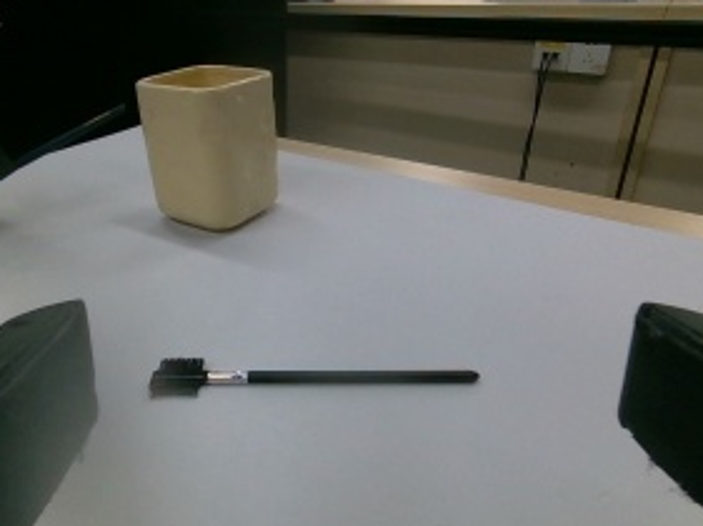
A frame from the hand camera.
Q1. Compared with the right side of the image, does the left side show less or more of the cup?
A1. more

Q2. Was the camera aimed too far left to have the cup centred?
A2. no

